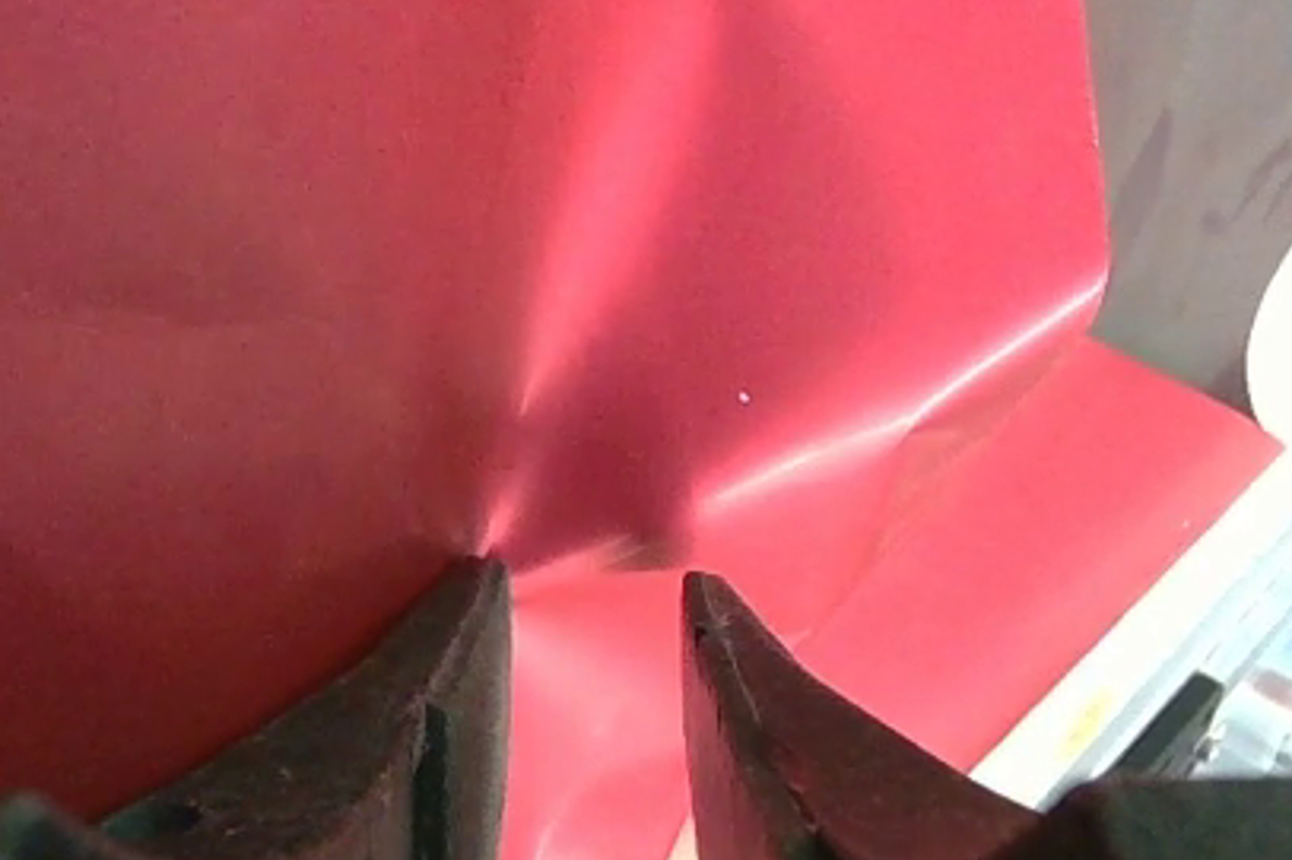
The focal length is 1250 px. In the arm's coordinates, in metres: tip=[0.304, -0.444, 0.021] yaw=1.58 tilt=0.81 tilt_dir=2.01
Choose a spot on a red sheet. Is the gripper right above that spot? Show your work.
Red sheet: pixel (214, 147)
Going straight down, the gripper lands at: (558, 570)
Offset right in the picture ≈ -0.035 m
Offset up in the picture ≈ 0.061 m
Picture right, in the arm's axes = (cos(yaw), sin(yaw)) = (cos(1.58), sin(1.58)) = (-0.009, 1.000)
Picture up, in the arm's axes = (-sin(yaw), cos(yaw)) = (-1.000, -0.009)
Move = offset right * picture right + offset up * picture up = -0.035 * (-0.009, 1.000) + 0.061 * (-1.000, -0.009) = (-0.061, -0.036) m
New position = tip + move = (0.304, -0.444) + (-0.061, -0.036) = (0.243, -0.480) m
Length of the move = sqrt((-0.061)^2 + (-0.036)^2) = 0.071 m
Lined up (within 0.02 m)? 0.071 >= 0.02, so no
